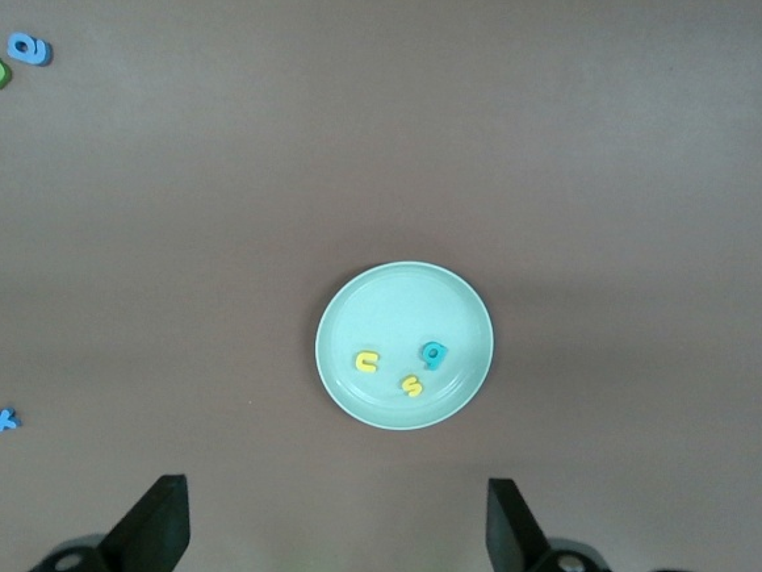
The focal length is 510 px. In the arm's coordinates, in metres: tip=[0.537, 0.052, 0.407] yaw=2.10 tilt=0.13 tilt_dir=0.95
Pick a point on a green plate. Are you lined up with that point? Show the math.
Green plate: pixel (386, 317)
Spot straight below the gripper: (342, 271)
Error right in the picture ≈ 0.049 m
Error up in the picture ≈ -0.053 m
Picture right, in the arm's axes = (cos(yaw), sin(yaw)) = (cos(2.10), sin(2.10)) = (-0.505, 0.863)
Picture up, in the arm's axes = (-sin(yaw), cos(yaw)) = (-0.863, -0.505)
Move = error right * picture right + error up * picture up = 0.049 * (-0.505, 0.863) + (-0.053) * (-0.863, -0.505) = (0.021, 0.069) m
New position = tip + move = (0.537, 0.052) + (0.021, 0.069) = (0.558, 0.121) m
Length of the move = sqrt(0.021^2 + 0.069^2) = 0.072 m
Lined up (within 0.02 m)? 0.072 >= 0.02, so no
